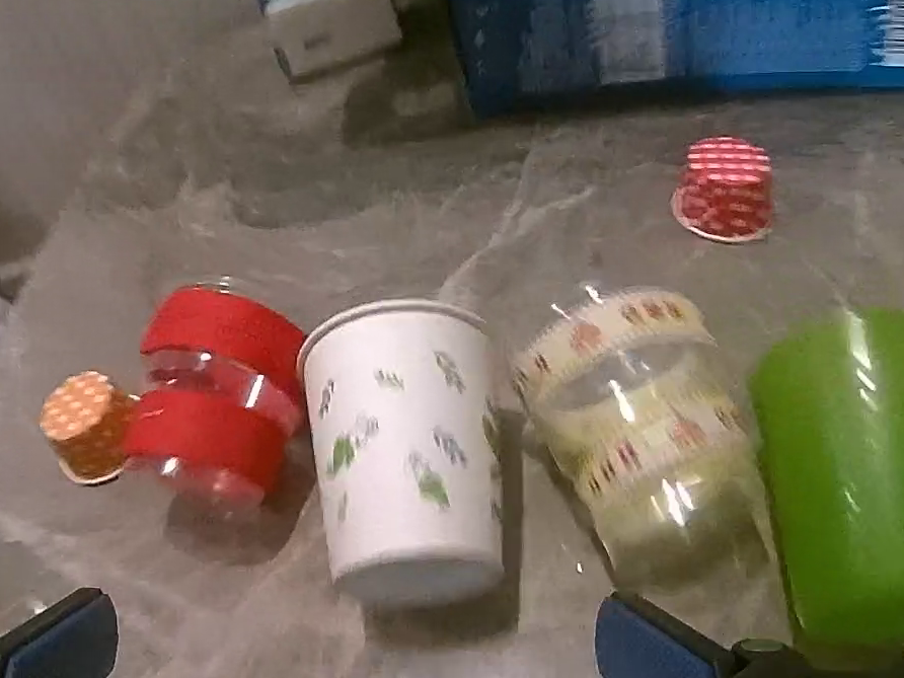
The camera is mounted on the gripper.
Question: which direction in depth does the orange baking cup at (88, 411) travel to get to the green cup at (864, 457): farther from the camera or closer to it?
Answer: closer

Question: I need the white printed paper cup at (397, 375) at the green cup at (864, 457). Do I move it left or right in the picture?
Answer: right

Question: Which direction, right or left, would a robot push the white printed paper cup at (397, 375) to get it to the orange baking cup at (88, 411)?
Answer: left

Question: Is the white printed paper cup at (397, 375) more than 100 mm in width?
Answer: no

